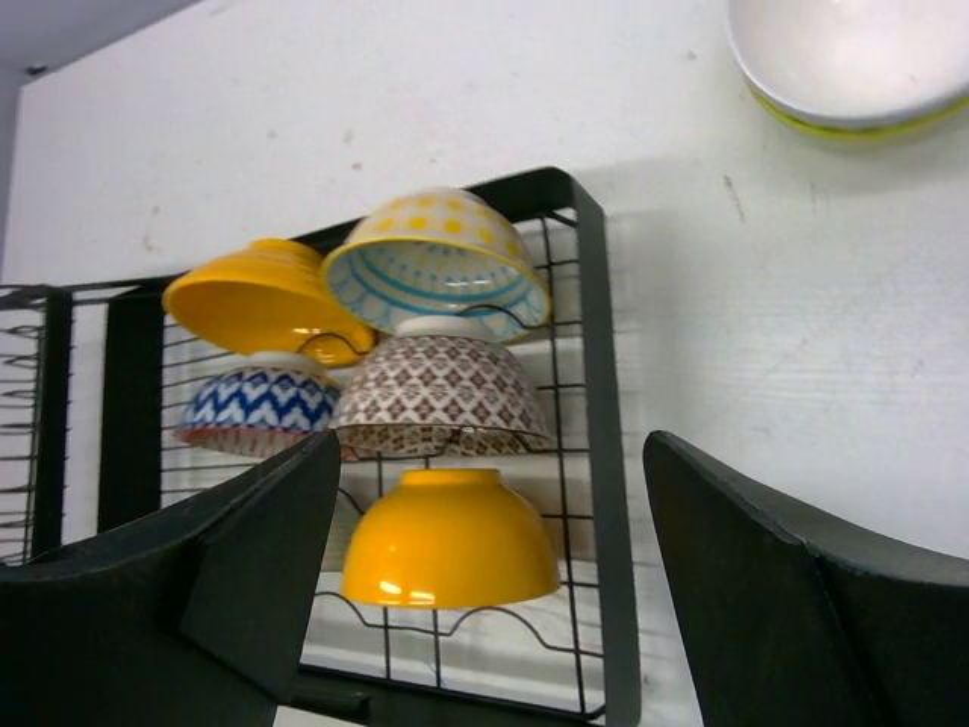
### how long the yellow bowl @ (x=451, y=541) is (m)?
I'd guess 0.095 m.

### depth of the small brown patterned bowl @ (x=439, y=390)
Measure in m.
Depth: 0.263 m.

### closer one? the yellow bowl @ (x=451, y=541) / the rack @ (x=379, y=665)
The yellow bowl, it seems.

